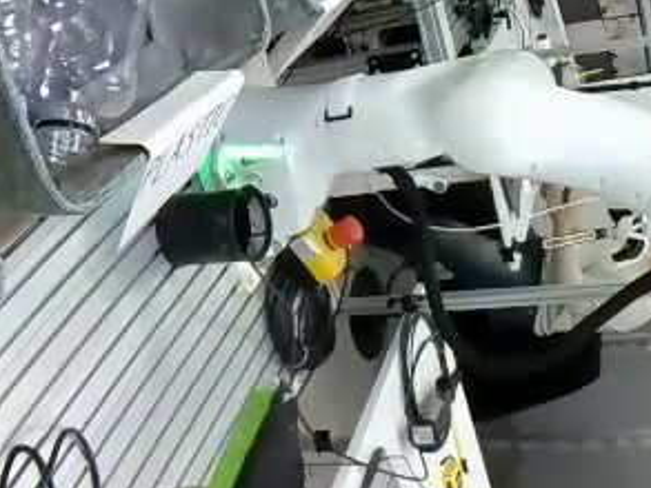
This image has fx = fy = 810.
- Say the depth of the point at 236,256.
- Close to 2.9 ft.
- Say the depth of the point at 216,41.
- Close to 2.1 ft.
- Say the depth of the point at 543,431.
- Close to 10.2 ft.
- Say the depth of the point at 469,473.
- Close to 4.7 ft.
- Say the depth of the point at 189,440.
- Close to 2.9 ft.
